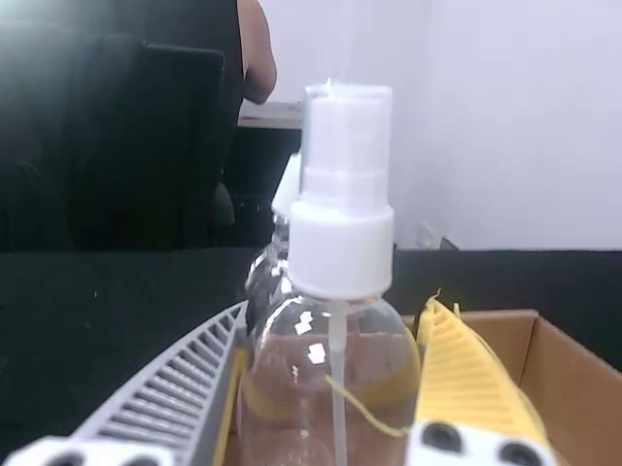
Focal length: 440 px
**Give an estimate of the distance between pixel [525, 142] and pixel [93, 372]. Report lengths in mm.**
996 mm

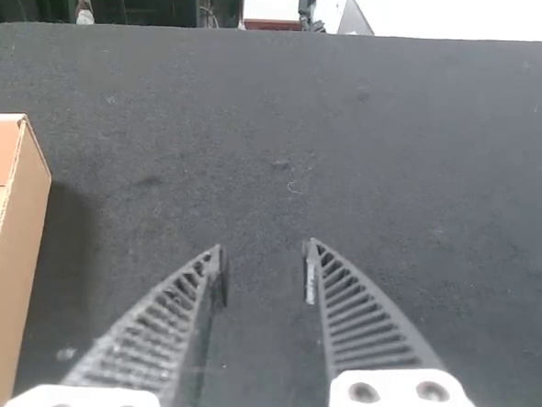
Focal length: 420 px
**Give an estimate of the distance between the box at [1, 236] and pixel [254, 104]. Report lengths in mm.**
198 mm

